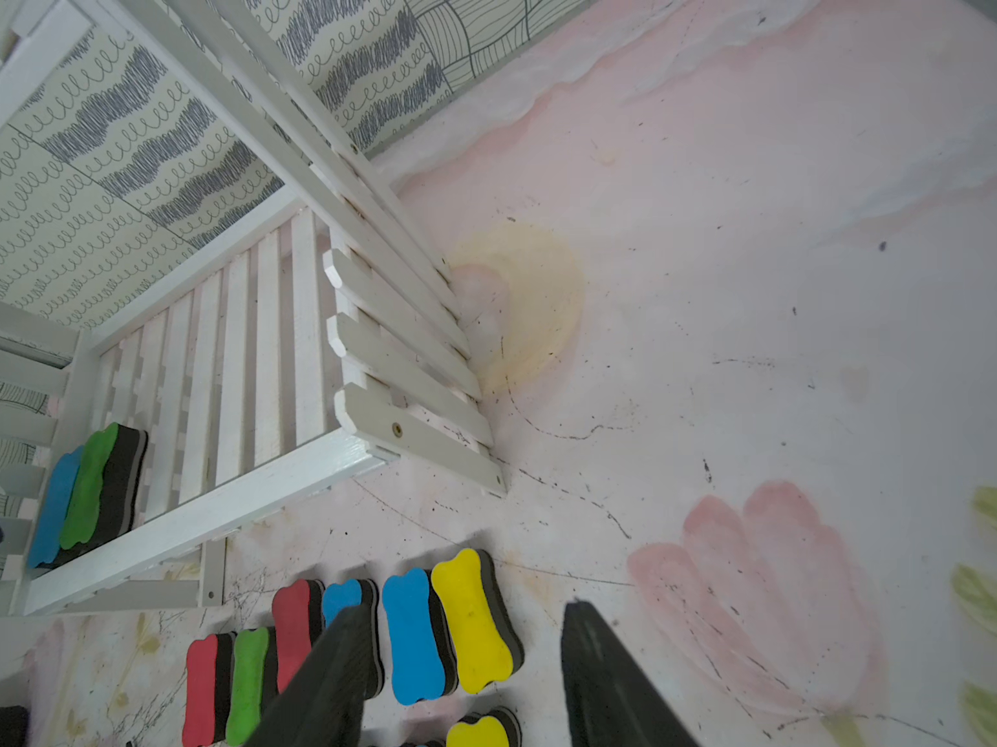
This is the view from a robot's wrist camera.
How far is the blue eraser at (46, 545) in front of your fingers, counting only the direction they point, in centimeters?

13.7

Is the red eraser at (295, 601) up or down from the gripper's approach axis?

down

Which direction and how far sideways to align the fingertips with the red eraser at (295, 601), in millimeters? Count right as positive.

-128

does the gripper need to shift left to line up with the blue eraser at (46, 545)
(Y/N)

Y

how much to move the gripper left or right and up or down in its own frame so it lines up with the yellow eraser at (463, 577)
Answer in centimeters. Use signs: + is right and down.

[0.1, 14.2]

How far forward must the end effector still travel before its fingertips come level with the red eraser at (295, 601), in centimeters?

16.4

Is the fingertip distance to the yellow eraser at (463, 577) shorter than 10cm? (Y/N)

N

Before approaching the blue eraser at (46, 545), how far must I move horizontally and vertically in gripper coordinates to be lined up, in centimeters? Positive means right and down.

[-26.3, 12.2]

